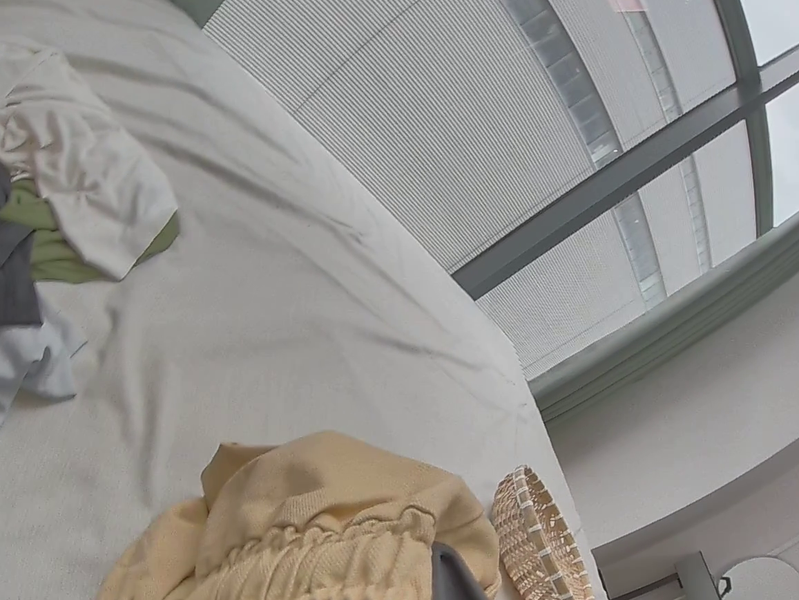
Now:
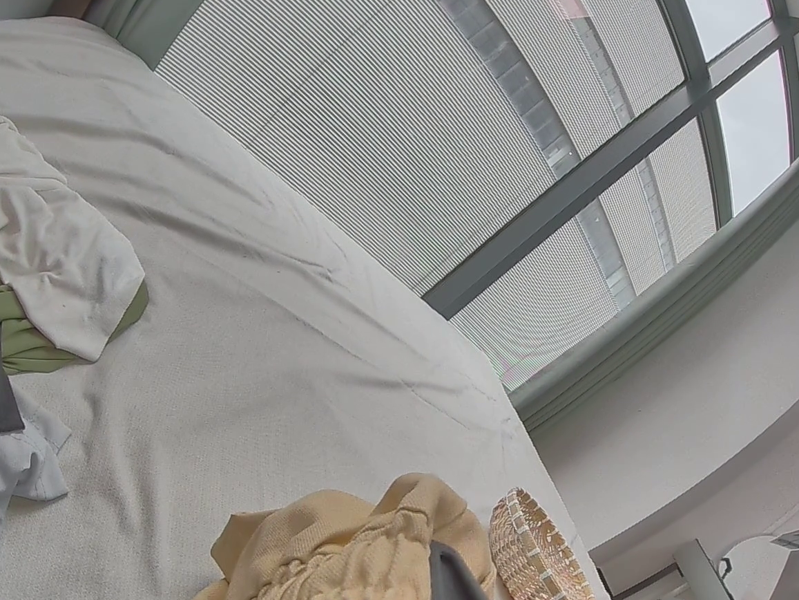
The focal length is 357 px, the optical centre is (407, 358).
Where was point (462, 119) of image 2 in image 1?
[505, 100]
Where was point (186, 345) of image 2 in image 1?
[210, 278]
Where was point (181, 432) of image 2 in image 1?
[195, 356]
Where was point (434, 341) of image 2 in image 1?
[458, 316]
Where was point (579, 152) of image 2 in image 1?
[623, 146]
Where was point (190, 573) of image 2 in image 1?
[183, 491]
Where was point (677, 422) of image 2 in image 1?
[694, 431]
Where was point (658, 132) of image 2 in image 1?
[704, 131]
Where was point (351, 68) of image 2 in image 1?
[397, 39]
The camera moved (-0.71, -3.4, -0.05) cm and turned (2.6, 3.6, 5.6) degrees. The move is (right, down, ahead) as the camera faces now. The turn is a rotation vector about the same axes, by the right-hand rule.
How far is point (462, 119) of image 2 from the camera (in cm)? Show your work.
In image 1: (505, 100)
Lens distortion: too large to triangulate
Depth ≈ 110.2 cm
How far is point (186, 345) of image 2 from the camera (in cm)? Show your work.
In image 1: (210, 278)
Lens distortion: too large to triangulate
Depth ≈ 33.3 cm
